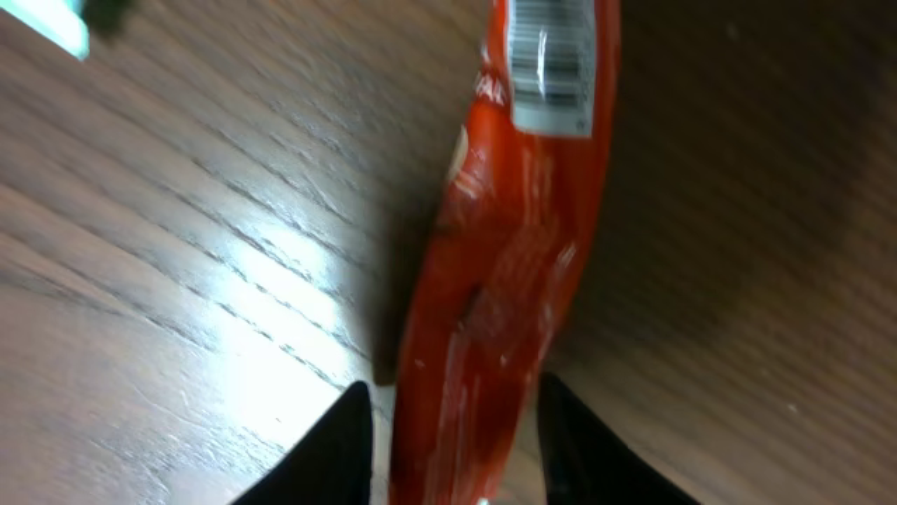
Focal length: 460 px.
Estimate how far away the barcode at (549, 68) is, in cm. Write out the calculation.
True size: about 1.3 cm
Edge pixels: (509, 68), (594, 68)
Apparent size = 594 - 509 = 85 px
Depth = focal length * true size / apparent size = 460 * 1.3 / 85 = 7.0 cm
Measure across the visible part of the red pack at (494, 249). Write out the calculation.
True size: about 2.9 cm
Edge pixels: (433, 232), (581, 273)
Apparent size = sqrt((581 - 433)^2 + (273 - 232)^2) = 154 px
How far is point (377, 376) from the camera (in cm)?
10.5
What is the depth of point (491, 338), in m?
0.087
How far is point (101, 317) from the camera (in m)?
0.099
